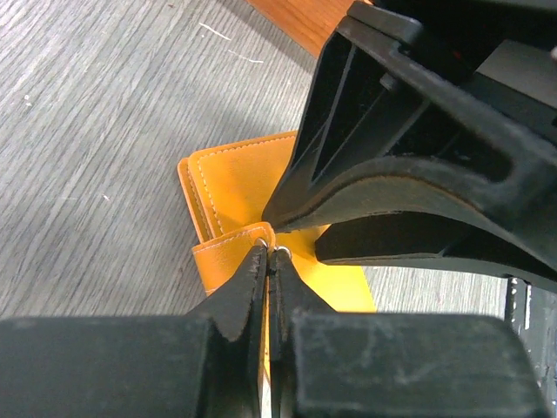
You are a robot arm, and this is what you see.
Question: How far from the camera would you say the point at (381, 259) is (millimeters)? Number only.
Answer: 130

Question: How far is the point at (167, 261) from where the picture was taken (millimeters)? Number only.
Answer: 160

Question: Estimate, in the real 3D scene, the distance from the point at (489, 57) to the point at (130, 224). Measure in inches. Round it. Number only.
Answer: 5

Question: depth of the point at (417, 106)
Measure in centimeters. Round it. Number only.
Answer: 9

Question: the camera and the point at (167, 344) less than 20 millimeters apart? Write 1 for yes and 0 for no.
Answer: 0

